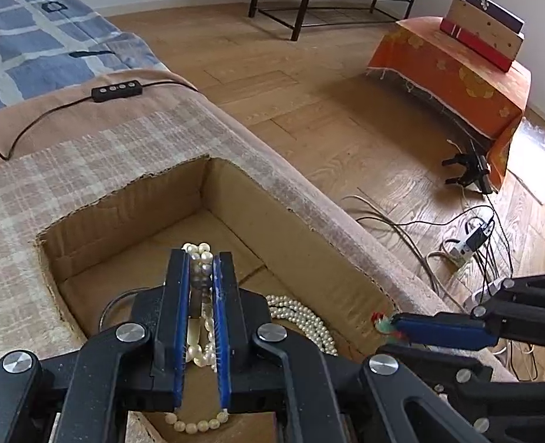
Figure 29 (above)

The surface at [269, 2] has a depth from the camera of 190 centimetres.
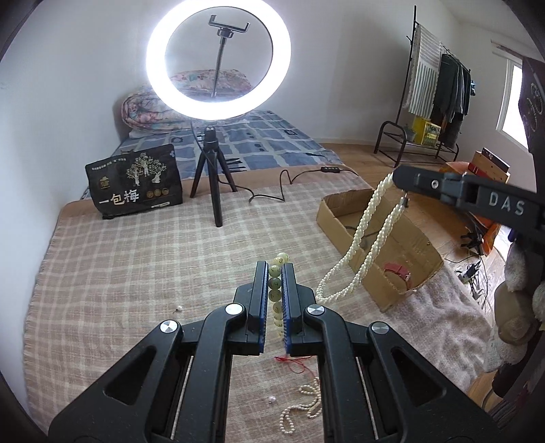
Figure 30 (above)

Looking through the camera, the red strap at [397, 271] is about 29 centimetres away.
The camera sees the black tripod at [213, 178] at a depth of 42 centimetres.
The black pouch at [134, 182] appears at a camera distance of 41 centimetres.
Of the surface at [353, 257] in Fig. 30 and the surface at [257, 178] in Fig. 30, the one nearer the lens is the surface at [353, 257] in Fig. 30.
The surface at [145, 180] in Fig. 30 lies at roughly 42 centimetres from the camera.
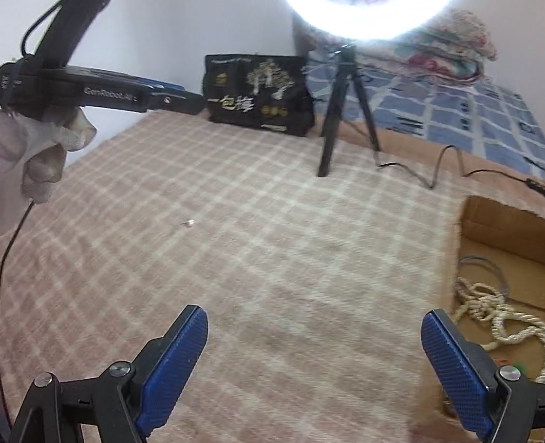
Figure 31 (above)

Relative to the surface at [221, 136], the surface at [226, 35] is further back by 23 centimetres.
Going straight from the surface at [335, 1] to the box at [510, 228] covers 38 centimetres.
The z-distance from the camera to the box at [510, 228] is 28 centimetres.
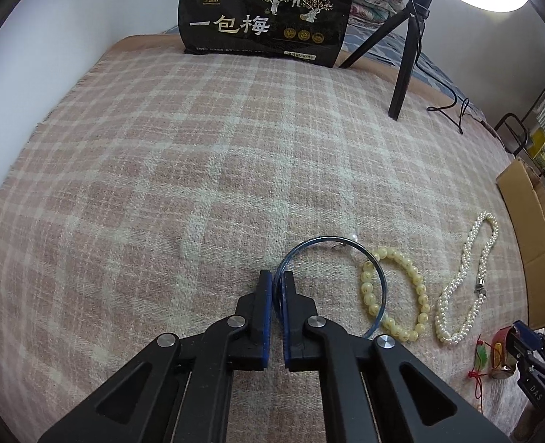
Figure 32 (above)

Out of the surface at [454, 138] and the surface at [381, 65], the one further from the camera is the surface at [381, 65].
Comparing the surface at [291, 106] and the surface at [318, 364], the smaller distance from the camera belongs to the surface at [318, 364].
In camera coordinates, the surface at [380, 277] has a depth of 13 centimetres.
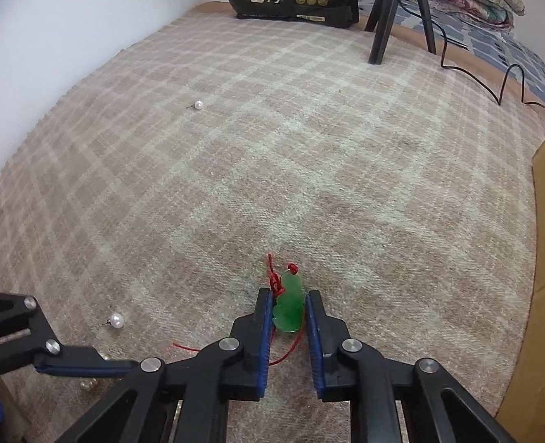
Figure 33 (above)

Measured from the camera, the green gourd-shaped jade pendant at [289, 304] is 12 centimetres away.
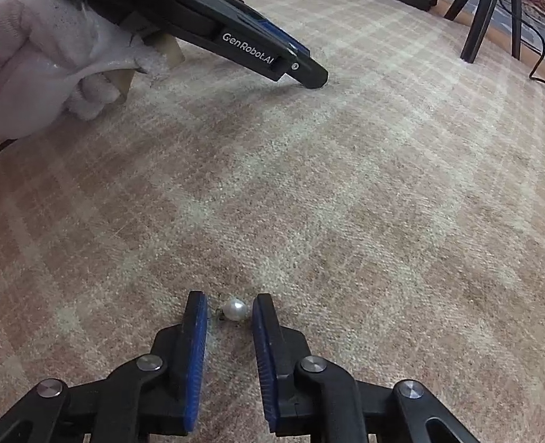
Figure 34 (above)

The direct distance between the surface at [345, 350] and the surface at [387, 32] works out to 30 centimetres.
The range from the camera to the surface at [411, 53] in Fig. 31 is 90 centimetres.
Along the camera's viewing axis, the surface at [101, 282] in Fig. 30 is 28 centimetres out.
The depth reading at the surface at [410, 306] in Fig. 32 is 12 centimetres.
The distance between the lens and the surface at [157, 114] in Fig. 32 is 17 centimetres.
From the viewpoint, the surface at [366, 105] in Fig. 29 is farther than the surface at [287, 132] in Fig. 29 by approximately 27 centimetres.
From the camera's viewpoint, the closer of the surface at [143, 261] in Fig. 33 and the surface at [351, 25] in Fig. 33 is the surface at [143, 261] in Fig. 33.
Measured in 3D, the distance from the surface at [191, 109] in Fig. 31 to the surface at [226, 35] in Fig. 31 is 73 centimetres.
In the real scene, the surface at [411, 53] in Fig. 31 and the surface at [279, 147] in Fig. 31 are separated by 80 centimetres, point to point.
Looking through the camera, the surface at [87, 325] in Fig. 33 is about 12 centimetres away.
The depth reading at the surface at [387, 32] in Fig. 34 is 28 centimetres.
